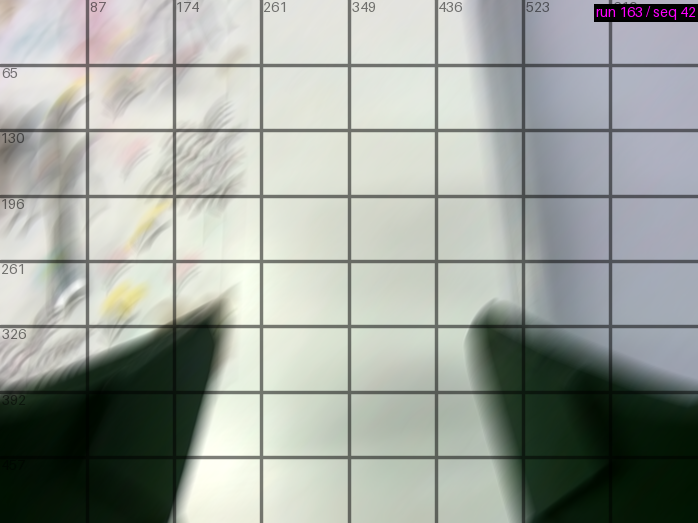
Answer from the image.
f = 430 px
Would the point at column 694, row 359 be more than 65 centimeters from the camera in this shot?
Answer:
no
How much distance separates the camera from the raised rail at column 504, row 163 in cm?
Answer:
~41.1 centimeters
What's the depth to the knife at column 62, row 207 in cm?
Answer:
~35.7 centimeters
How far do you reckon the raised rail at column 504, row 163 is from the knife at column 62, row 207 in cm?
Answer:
~39.7 centimeters
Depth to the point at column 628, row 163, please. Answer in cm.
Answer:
~33.0 centimeters
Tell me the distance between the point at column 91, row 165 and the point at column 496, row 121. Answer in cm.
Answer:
~37.3 centimeters
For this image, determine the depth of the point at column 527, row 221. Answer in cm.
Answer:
~40.9 centimeters
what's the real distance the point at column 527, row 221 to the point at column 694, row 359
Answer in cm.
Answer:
~17.2 centimeters
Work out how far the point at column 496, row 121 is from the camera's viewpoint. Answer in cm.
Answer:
~41.6 centimeters
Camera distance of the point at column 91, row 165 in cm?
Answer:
~36.5 centimeters
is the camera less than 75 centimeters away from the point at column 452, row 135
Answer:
yes
